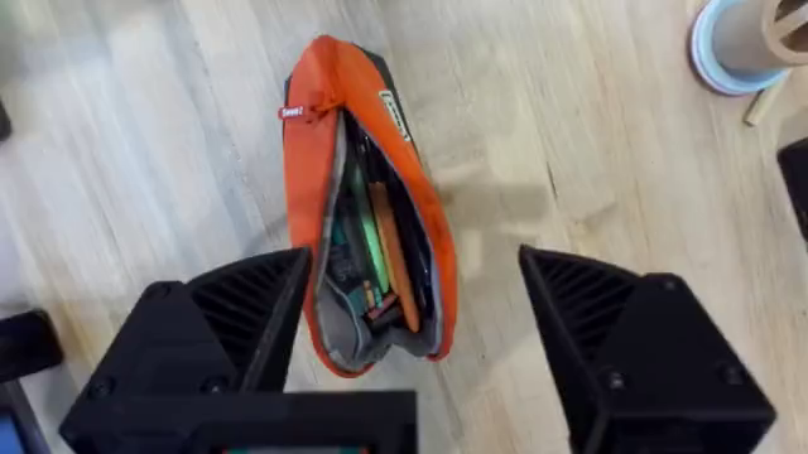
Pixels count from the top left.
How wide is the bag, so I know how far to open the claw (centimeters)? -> 9.5
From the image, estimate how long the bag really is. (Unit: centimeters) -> 21.4
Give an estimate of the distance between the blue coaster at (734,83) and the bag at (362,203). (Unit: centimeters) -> 29.8
